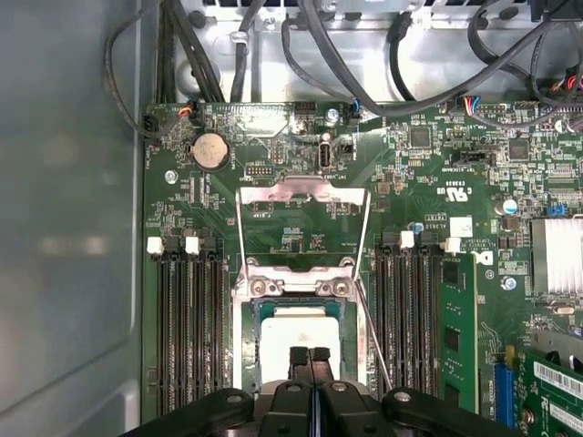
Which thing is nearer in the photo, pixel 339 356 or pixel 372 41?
pixel 339 356

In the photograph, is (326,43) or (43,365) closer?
(43,365)

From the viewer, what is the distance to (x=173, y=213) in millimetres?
210

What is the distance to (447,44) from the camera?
0.754 ft

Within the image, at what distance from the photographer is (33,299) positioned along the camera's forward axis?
0.406 feet

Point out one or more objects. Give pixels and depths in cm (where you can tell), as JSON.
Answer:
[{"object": "green memory stick", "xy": [453, 338], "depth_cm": 18.6}, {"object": "cpu cover", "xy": [302, 183]}]

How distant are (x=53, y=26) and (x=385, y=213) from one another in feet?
0.580

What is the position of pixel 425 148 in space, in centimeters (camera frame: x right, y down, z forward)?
(8.0, -4.3, 21.2)

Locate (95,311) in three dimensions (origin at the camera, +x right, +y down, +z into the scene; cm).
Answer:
(-8.8, 4.1, 16.3)

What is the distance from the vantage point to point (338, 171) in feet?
0.693

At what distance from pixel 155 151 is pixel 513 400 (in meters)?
0.243

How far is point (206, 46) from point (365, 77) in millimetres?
105

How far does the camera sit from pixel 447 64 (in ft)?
0.749

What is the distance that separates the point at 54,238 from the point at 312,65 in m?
0.175

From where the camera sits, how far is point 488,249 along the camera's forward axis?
0.683 feet

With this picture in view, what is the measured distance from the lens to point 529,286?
0.207 meters

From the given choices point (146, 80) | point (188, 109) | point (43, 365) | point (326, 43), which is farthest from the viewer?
point (146, 80)

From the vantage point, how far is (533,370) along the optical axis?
17.7 centimetres
